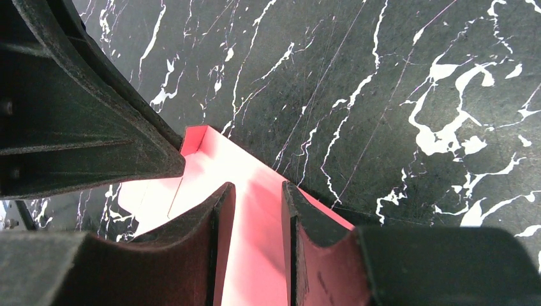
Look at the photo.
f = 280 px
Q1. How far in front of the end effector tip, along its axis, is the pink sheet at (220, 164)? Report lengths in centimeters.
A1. 3.1

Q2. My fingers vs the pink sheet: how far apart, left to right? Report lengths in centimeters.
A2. 2.5 to the left

